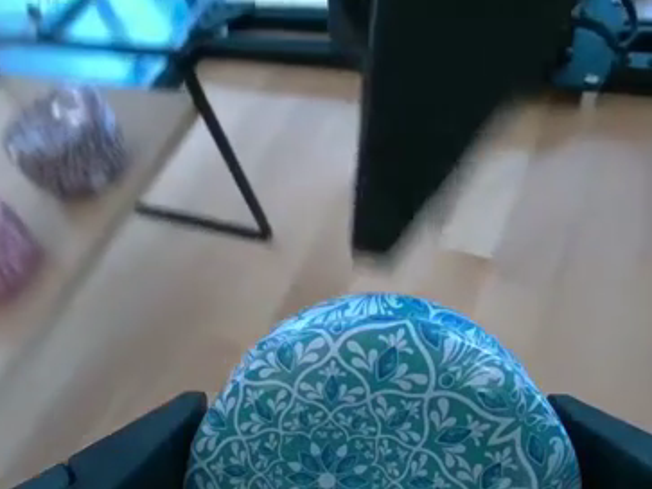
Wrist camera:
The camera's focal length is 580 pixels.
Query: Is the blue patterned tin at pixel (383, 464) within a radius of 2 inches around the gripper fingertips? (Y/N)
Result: Y.
